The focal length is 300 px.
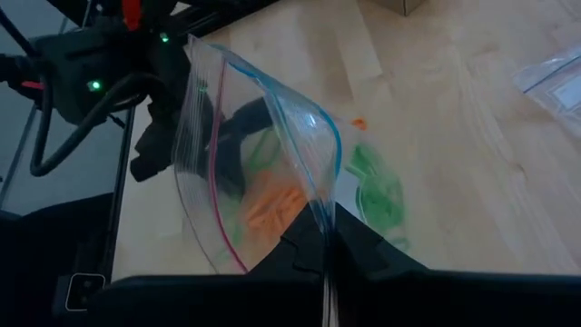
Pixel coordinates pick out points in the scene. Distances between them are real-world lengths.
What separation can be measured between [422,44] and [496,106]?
0.120m

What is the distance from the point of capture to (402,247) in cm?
28.2

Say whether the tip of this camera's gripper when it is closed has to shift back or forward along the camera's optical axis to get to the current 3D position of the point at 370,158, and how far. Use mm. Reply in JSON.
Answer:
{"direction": "forward", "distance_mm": 220}

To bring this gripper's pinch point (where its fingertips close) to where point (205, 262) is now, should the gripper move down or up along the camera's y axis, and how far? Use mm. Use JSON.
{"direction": "down", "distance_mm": 101}

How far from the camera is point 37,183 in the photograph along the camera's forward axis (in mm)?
1848

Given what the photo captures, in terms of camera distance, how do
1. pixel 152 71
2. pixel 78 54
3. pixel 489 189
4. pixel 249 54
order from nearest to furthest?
pixel 78 54
pixel 489 189
pixel 152 71
pixel 249 54

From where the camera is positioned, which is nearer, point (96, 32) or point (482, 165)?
point (96, 32)

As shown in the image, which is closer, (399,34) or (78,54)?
(78,54)

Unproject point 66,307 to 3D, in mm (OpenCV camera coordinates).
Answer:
(-267, 168, 343)

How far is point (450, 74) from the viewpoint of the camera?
0.333 metres

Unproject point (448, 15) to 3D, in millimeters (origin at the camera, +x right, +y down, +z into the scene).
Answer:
(196, -188, 366)

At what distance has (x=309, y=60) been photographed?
42.3 cm

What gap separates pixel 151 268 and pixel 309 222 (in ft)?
1.227

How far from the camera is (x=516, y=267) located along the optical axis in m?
0.244

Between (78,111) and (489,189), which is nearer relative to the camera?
(78,111)

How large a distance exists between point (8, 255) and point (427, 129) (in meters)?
0.688

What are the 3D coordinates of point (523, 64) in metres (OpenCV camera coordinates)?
(0.245, -0.107, 0.308)

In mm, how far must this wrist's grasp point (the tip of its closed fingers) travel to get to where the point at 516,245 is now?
235

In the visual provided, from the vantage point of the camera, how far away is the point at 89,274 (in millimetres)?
375

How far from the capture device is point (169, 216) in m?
0.406

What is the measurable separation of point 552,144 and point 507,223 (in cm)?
8.7

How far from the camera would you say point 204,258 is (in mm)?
359

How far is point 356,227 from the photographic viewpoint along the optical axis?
8.0 cm

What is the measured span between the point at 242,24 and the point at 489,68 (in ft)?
1.273

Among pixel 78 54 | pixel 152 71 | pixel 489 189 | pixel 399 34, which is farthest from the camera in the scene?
pixel 399 34

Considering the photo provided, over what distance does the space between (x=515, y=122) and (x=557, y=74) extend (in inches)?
2.41

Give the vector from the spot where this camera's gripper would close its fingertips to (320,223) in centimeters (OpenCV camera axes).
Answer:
(-0.2, -0.2, -2.6)
